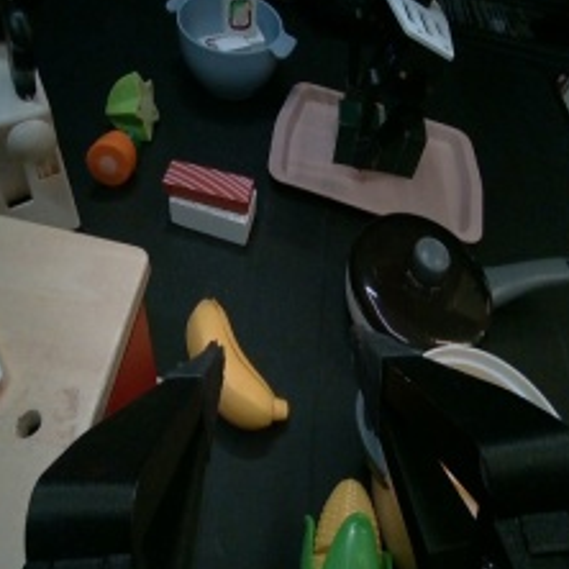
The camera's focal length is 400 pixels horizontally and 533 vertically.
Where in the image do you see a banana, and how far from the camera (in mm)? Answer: (x=242, y=372), 267 mm
